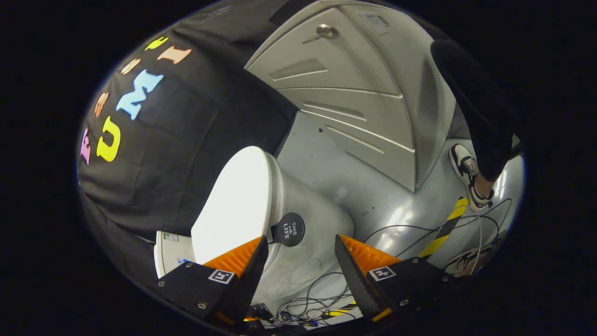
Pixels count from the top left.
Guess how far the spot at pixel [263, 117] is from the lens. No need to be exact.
41 in
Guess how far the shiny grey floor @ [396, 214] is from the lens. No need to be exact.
18 in
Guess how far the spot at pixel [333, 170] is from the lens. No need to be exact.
29 in
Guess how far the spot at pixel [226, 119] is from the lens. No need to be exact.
34 in
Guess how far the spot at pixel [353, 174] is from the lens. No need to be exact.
26 in
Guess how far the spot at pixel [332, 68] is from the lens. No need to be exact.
6 in
